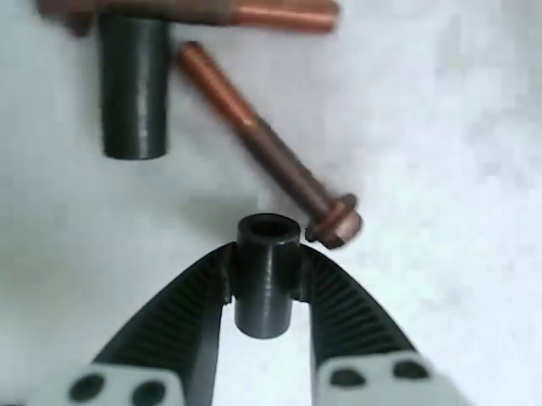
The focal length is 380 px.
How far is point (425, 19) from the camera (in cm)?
11.3
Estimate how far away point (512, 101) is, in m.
0.123
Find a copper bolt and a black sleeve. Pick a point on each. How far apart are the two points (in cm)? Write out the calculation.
Copper bolt: pixel (255, 139), depth ≈ 11.2 cm
Black sleeve: pixel (268, 283), depth ≈ 11.6 cm
Offset across the image ≈ 4.3 cm
Depth offset = 11.6 − 11.2 = 0.4 cm
Distance = √(offset across the image² + depth offset²) = √(4.3² + 0.4²) = 4.3 cm
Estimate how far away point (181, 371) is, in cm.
7.9
